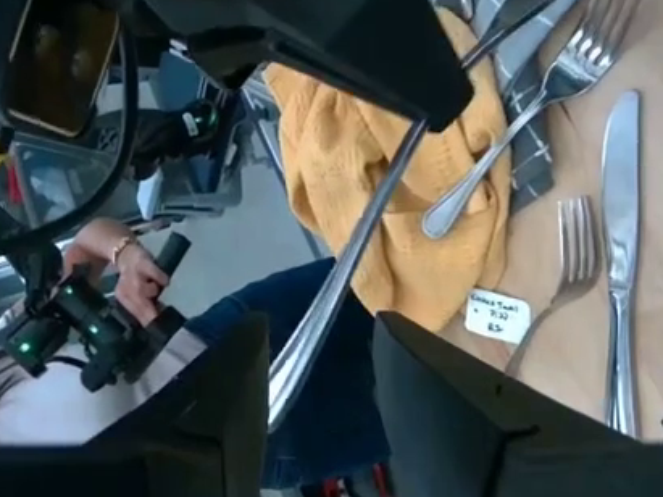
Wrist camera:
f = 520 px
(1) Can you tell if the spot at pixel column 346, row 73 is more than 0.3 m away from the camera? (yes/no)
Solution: No
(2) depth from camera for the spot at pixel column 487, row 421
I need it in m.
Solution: 0.066 m
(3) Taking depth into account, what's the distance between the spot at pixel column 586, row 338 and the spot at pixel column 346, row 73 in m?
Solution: 0.281 m
